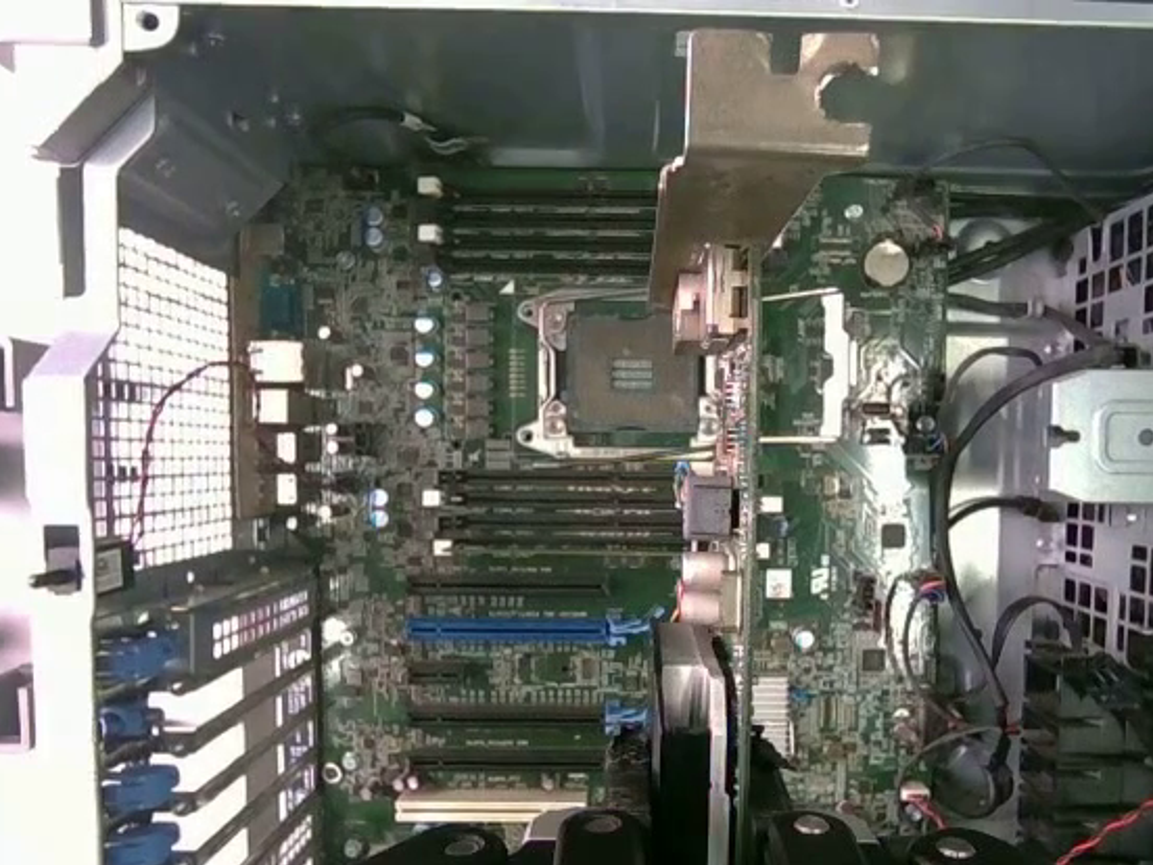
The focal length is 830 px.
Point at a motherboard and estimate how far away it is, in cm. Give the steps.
Position in the image: (537, 481)
Opposite edges: (276, 518), (925, 509)
Size in pixels = sqrt((925 - 276)**2 + (518 - 509)**2) = 649 px
Real size ~ 29.2 cm
Depth = focal length * real size / size in pixels = 830 * 29.2 / 649 = 37.3 cm
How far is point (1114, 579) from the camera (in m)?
0.35
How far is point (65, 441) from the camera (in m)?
0.22
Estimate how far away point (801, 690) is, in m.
0.38
